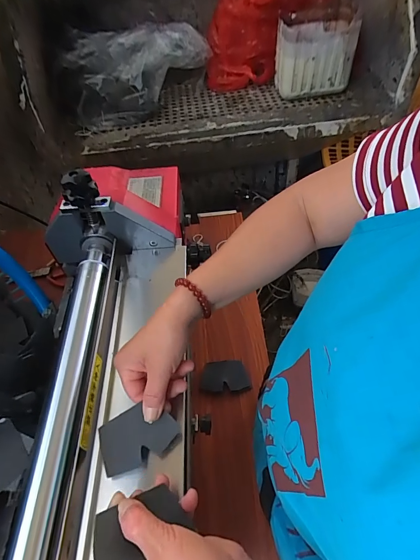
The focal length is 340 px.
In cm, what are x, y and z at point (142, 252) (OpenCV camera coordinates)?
(-10.7, -4.3, 54.9)

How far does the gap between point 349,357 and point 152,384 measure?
0.205 metres

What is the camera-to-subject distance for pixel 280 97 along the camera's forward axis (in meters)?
0.978

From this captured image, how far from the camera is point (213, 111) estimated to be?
100.0cm

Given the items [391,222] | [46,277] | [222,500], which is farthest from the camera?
[46,277]

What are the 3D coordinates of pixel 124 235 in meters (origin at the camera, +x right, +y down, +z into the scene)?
(-0.131, -0.068, 0.525)

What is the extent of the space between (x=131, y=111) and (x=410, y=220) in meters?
0.956

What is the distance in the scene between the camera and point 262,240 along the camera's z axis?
0.399 meters

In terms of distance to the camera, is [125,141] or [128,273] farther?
[125,141]

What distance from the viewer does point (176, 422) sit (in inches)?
14.40

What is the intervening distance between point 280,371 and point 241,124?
2.617ft

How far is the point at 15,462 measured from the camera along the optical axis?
1.178 ft

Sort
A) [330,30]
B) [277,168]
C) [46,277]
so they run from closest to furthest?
[46,277], [330,30], [277,168]

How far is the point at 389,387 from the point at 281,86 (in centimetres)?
96.6

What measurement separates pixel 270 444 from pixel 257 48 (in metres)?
1.073

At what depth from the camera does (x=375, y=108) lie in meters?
0.951

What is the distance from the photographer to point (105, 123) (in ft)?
3.266

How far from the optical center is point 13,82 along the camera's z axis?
83.2cm

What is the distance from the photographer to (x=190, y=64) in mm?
1039

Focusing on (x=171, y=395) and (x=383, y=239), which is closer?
(x=383, y=239)

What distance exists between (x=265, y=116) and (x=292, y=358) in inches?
32.95

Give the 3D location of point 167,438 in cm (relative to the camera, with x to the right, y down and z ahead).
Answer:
(-4.4, 16.6, 36.0)
